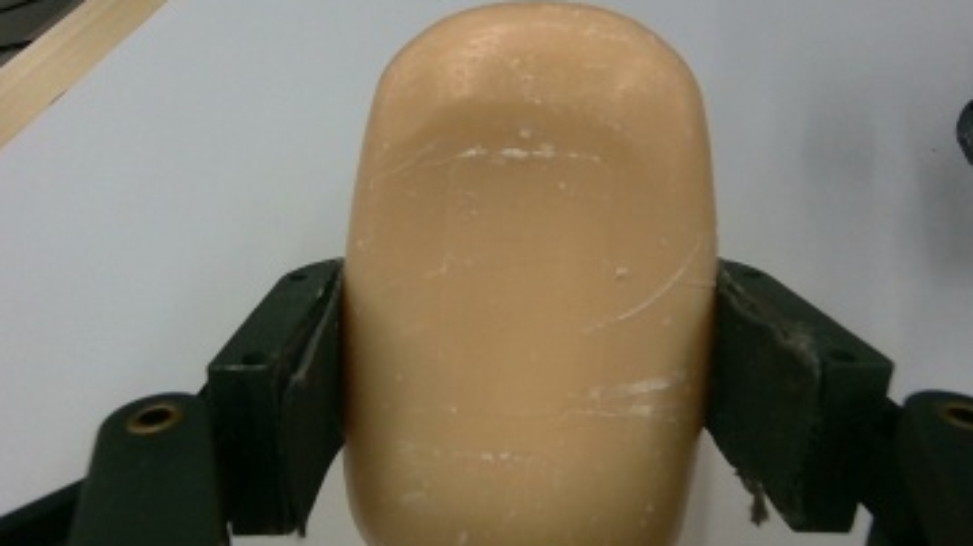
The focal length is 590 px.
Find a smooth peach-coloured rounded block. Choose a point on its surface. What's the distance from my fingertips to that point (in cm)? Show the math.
Where the fingertips would meet: pixel (520, 296), depth ≈ 11.4 cm
Smooth peach-coloured rounded block: pixel (531, 268), depth ≈ 8.2 cm
Ahead = object depth − fingertip depth = 8.2 − 11.4 = -3.2 cm
Right of the fingertips ≈ -0.1 cm
Down from the fingertips ≈ -0.6 cm
Distance = √(ahead² + right² + down²) = √((-3.2)² + (-0.1)² + (-0.6)²) = 3.3 cm
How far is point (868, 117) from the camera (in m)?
0.273
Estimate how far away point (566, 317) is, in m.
0.081
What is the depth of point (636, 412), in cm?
8.1
